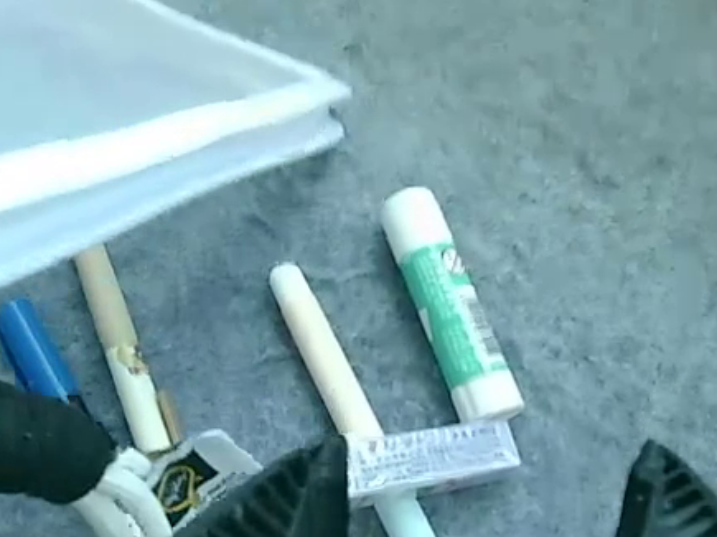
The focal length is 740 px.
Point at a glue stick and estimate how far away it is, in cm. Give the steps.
Location: (449, 308)
Edge pixels: (401, 190), (494, 417)
Size in the image = sqrt((494 - 401)**2 + (417 - 190)**2) = 245 px
Actual size ~ 8.3 cm
Distance from the camera = focal length * actual size / size in the image = 740 * 8.3 / 245 = 25.1 cm
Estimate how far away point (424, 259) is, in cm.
24.0
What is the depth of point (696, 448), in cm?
23.7
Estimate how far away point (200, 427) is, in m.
0.233
